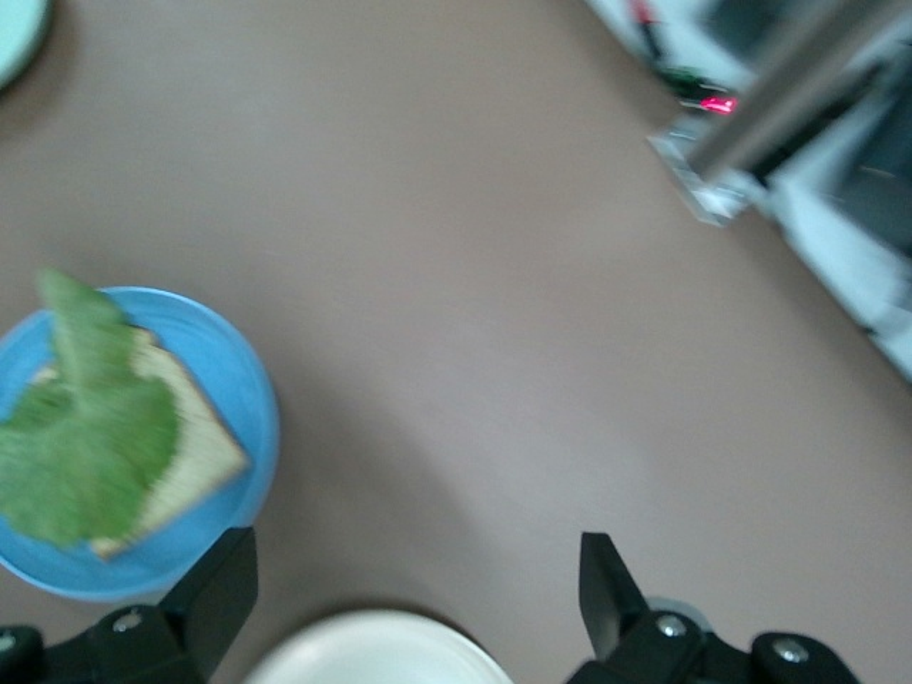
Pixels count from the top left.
Q1. With sorted(objs, key=lambda o: o.x), would the blue plate seen at (223, 364) appear before or after a detection at the image's centre column?
A1. before

Q2. Was the camera aimed too far right to have the green lettuce leaf centred?
A2. yes

